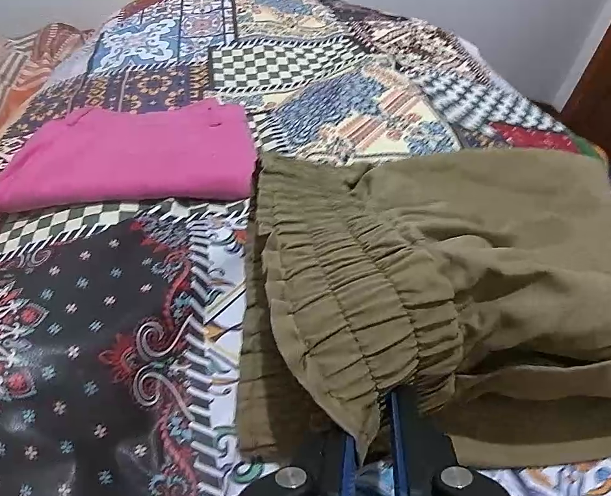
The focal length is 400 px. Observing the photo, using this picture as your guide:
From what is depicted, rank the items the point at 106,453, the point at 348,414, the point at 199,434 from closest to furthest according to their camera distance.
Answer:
the point at 348,414, the point at 106,453, the point at 199,434

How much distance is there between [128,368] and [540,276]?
19.1 cm

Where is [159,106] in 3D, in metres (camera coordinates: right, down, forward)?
(-0.174, -0.168, 0.428)

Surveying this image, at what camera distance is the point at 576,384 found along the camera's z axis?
0.123m

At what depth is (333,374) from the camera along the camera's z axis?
0.345 feet

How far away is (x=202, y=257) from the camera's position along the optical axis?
0.791ft

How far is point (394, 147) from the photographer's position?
0.331 meters

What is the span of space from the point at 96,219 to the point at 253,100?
26.6 centimetres

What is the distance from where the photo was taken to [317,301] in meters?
0.122

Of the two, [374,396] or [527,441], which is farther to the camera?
[527,441]

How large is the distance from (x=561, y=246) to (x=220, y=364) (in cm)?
23.8

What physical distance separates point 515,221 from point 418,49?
0.426 meters

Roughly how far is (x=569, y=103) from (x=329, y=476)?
258.1cm

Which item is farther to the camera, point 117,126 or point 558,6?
point 558,6

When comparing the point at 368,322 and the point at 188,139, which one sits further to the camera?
the point at 188,139

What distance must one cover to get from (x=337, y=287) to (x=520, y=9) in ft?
6.966

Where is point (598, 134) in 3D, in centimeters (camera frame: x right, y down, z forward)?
(157.7, -70.6, 172.7)

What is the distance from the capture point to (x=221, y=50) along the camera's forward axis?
51.2 centimetres

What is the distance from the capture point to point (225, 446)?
0.172m

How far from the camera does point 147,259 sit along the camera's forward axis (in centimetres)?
23.3

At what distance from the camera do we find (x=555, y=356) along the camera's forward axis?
5.12 inches

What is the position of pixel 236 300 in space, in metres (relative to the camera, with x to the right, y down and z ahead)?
(-0.042, 0.030, 0.237)

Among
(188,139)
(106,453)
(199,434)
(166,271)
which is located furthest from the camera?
(188,139)
